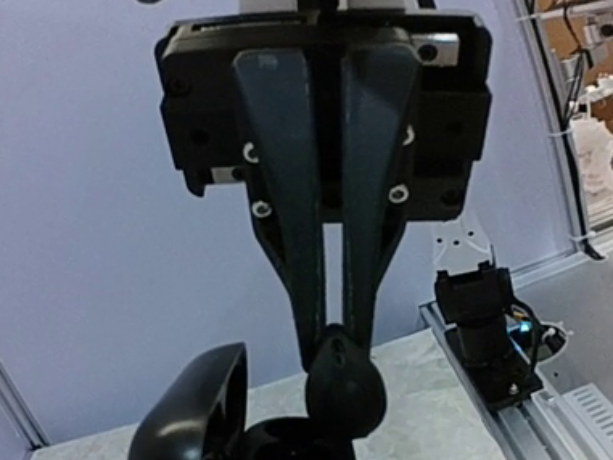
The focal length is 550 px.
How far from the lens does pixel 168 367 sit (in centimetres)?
85.9

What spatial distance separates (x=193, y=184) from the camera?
19.0cm

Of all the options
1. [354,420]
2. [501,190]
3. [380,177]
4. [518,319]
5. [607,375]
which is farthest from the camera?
[501,190]

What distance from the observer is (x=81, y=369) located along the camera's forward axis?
860mm

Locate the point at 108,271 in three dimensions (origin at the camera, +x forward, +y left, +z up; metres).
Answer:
(0.819, 0.310, -0.062)

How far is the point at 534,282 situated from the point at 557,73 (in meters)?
0.32

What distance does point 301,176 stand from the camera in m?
0.12

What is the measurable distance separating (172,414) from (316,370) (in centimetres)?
3.7

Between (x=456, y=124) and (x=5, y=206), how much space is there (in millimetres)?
818

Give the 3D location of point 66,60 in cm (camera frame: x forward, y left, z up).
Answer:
(74.1, 35.5, 25.8)

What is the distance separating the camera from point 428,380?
26.12 inches

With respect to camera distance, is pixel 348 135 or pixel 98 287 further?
pixel 98 287

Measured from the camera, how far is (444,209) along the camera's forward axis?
18.2 centimetres

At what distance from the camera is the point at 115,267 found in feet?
2.69

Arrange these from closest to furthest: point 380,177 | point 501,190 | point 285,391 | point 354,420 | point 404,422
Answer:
point 354,420
point 380,177
point 404,422
point 285,391
point 501,190

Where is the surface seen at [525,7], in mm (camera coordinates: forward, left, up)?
(728, -325, 334)

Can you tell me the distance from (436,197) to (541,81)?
69.5 centimetres

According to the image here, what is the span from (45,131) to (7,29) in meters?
0.18

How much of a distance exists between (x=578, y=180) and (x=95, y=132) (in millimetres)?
745

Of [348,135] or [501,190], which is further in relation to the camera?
[501,190]

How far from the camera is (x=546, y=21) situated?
748 millimetres

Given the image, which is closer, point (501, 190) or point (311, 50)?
point (311, 50)

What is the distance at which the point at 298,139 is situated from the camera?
12.7 cm
